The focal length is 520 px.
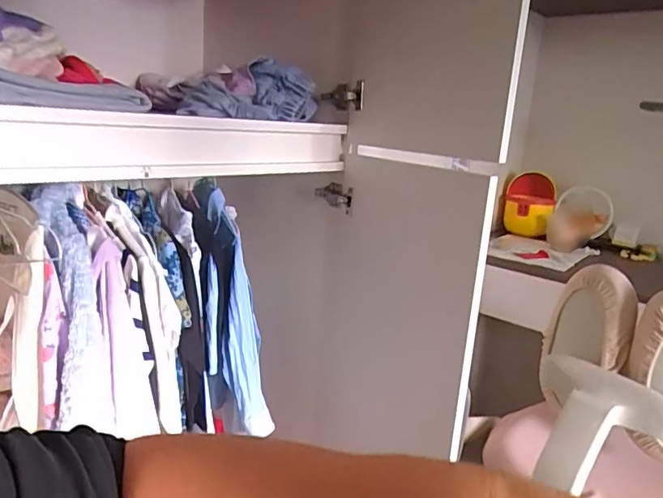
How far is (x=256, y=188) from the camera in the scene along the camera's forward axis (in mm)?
1211

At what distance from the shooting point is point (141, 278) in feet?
3.176

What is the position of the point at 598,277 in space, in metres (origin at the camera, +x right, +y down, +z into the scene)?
(0.512, 0.055, 1.004)

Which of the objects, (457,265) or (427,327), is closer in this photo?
(457,265)

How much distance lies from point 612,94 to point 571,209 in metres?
0.400

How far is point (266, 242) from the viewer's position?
1395mm

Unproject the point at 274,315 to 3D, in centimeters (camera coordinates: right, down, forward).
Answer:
(-17.3, 20.0, 158.9)

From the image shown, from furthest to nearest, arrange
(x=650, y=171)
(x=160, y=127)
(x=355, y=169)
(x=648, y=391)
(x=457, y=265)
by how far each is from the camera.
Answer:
(x=650, y=171) → (x=457, y=265) → (x=355, y=169) → (x=648, y=391) → (x=160, y=127)

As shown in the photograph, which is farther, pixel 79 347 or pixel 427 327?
pixel 427 327

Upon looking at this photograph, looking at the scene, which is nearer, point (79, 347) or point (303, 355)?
point (79, 347)

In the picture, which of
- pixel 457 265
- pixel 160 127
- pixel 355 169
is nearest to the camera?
pixel 160 127

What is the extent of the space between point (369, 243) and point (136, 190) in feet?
1.864

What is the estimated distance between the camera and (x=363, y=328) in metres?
1.554

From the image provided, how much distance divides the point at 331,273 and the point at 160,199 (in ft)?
1.635

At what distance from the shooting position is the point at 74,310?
88.8 centimetres

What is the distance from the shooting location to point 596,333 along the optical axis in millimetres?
1019

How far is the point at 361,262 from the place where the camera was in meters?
1.399

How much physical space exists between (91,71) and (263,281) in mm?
686

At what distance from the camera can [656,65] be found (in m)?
1.523

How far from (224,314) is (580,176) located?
1.312 meters

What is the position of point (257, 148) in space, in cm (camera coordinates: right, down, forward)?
(-14.3, -19.4, 100.8)

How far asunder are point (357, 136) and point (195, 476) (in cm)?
104.5

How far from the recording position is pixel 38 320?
0.901 meters
